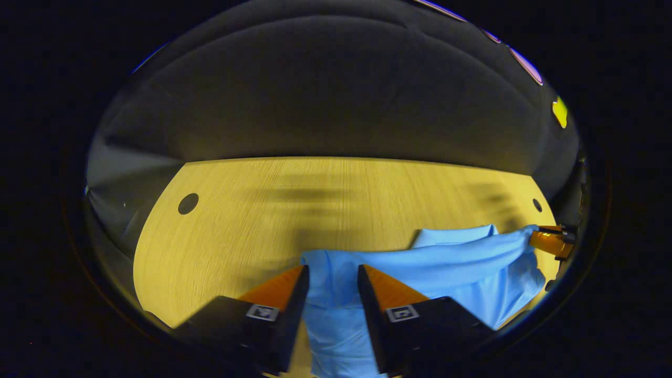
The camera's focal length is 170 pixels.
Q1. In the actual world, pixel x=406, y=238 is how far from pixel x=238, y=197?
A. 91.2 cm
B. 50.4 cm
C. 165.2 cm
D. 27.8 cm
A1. D

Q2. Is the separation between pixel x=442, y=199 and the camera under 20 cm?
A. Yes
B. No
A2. B

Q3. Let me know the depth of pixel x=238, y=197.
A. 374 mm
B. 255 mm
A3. B

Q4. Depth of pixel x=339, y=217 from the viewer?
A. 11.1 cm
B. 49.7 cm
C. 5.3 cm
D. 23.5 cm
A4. D

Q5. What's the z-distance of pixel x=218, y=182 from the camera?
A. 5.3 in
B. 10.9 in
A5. B

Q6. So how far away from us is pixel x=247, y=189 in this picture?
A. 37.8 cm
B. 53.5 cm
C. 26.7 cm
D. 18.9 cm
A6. C

